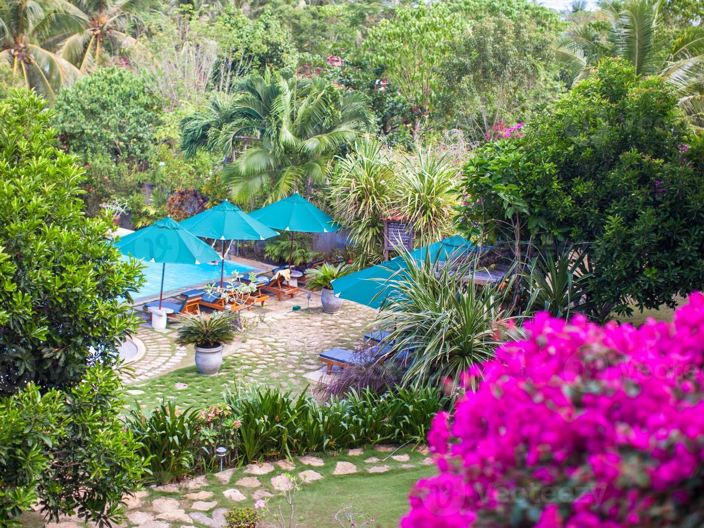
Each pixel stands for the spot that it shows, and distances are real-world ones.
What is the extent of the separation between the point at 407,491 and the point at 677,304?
5.50 meters

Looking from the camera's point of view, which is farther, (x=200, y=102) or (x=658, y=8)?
(x=200, y=102)

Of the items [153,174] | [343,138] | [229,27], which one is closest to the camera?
[343,138]

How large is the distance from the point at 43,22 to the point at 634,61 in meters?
25.3

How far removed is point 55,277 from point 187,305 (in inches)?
377

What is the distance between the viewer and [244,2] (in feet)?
129

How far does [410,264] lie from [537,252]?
2031 mm

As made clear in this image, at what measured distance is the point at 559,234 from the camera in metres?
9.81

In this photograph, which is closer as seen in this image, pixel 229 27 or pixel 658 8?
pixel 658 8

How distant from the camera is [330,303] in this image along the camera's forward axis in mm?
15344

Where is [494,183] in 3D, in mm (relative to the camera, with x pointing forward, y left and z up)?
(10042, -2125, 1196)

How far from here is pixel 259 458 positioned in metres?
7.51

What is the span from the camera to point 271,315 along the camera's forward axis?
15057 millimetres

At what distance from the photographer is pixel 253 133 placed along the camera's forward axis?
65.0ft

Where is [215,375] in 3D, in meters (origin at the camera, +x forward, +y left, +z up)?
(11.39, 2.33, -1.90)

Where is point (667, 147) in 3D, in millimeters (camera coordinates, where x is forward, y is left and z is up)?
(9310, -4341, 1608)

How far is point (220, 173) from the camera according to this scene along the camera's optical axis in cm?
1975

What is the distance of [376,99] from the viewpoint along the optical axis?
22195 millimetres

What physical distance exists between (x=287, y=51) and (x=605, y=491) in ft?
89.5

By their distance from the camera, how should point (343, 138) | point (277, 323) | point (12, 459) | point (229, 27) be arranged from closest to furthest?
point (12, 459) → point (277, 323) → point (343, 138) → point (229, 27)

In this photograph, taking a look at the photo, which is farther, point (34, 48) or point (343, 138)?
point (34, 48)

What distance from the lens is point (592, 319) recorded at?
33.7ft

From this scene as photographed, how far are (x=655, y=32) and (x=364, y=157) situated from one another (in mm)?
9164
